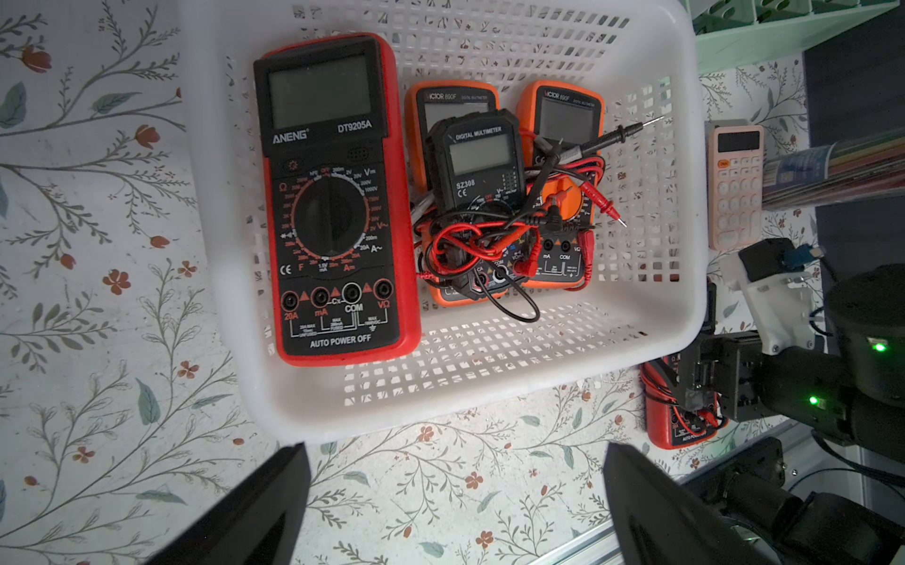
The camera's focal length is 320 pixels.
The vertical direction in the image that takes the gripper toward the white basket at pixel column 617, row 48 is up.
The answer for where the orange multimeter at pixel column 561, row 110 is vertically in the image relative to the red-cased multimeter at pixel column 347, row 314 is up.
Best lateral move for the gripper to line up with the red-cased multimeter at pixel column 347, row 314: left.
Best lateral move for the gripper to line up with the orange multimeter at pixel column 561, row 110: right.
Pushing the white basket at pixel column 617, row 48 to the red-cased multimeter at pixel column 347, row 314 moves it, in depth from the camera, closer
